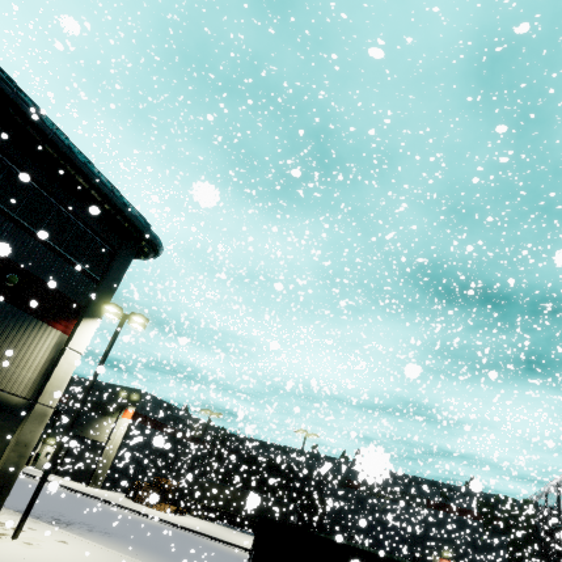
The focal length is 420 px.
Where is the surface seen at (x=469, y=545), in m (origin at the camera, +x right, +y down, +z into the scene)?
(23.19, 32.45, 48.16)

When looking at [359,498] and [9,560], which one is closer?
[9,560]

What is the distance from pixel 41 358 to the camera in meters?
18.5

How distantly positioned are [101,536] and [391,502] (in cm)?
4221

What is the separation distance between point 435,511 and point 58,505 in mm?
43529

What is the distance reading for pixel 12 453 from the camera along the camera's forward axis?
17.4 metres

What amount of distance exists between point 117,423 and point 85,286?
114 ft

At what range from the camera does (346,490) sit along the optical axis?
2228 inches

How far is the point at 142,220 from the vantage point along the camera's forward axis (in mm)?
21421

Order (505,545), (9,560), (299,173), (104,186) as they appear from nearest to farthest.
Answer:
(299,173) → (9,560) → (104,186) → (505,545)

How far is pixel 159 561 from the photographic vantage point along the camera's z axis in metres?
20.9

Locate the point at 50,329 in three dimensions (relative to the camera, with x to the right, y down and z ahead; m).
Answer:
(-9.76, 2.13, 18.85)

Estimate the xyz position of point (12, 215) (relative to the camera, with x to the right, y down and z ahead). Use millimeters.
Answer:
(-10218, -2467, 17248)

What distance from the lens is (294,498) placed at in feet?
159

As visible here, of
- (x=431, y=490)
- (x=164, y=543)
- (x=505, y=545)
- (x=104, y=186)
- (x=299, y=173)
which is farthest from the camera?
(x=431, y=490)

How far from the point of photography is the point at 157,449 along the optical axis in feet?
175

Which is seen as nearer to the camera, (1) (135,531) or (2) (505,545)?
(1) (135,531)

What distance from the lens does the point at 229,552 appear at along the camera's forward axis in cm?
2927

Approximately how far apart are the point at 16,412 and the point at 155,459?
130 feet

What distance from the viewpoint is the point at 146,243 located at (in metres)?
21.9

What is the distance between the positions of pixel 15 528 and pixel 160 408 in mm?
34898

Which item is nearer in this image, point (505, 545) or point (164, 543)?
point (164, 543)

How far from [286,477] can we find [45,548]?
37.1m
